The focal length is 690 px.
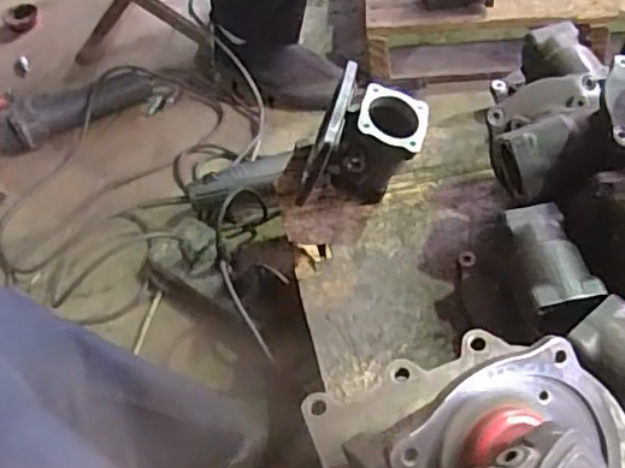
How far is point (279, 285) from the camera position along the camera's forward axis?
884mm

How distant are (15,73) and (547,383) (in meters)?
1.27

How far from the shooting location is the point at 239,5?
107.3 cm

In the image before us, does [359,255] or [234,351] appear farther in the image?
[234,351]

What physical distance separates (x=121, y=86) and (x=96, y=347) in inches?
35.62

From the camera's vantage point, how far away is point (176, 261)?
97.6 centimetres

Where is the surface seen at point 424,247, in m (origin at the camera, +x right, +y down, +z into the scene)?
(0.134, 0.016, 0.819)

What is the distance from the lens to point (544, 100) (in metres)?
0.81

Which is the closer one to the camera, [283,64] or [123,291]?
[123,291]

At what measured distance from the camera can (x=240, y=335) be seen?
941 mm

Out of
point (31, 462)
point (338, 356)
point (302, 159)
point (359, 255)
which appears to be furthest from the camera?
point (302, 159)

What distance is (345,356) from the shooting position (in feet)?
2.45

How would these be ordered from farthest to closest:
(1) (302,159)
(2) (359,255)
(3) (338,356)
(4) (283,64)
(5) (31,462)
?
(4) (283,64) → (1) (302,159) → (2) (359,255) → (3) (338,356) → (5) (31,462)

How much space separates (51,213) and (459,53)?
0.76 m

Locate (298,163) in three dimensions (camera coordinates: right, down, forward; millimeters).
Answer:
(-18, -94, 920)

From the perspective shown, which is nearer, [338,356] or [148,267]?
[338,356]

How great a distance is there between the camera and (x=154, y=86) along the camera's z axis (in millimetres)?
1263

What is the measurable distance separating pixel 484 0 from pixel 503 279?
58.0cm

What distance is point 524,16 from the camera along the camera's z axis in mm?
1145

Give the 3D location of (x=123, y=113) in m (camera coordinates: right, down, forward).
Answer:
(-0.325, -0.209, 1.232)

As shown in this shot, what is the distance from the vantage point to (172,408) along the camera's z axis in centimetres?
56.7

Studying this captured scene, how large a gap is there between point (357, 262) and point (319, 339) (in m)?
0.11

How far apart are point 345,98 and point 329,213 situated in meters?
0.15
